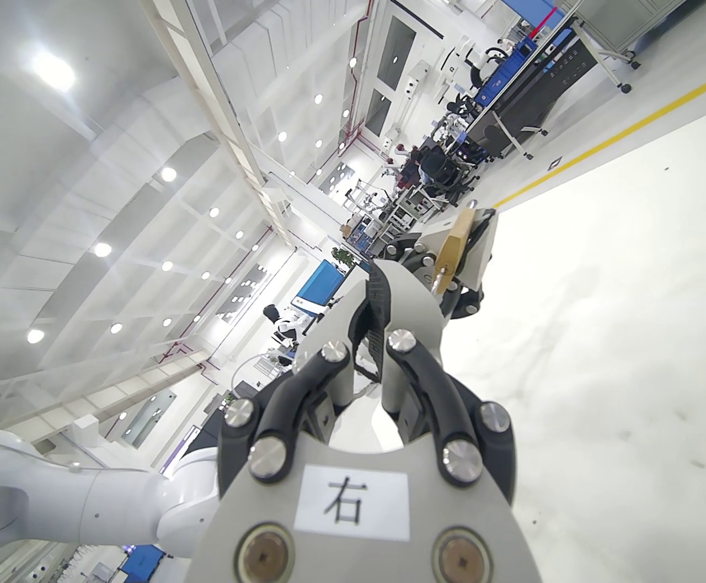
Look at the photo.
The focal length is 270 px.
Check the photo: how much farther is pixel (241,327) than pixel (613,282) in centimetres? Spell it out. five hundred eighty-seven centimetres
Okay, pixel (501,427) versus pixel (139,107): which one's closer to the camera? pixel (501,427)
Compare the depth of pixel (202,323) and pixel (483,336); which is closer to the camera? pixel (483,336)
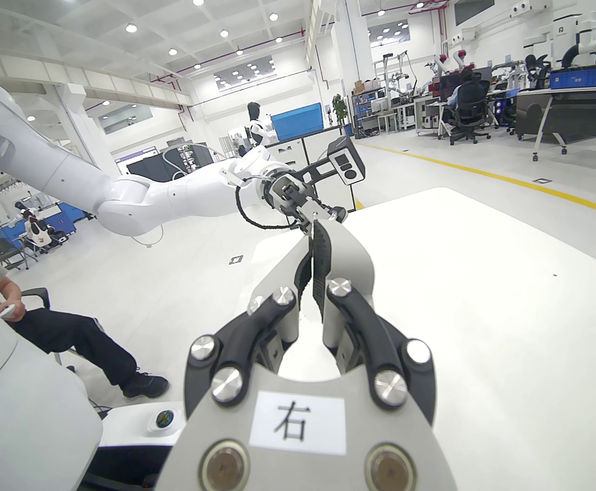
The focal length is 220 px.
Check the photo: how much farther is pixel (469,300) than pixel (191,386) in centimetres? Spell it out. twenty-four centimetres
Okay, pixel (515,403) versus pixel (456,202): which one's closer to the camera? pixel (515,403)
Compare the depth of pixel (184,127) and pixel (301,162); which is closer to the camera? pixel (301,162)
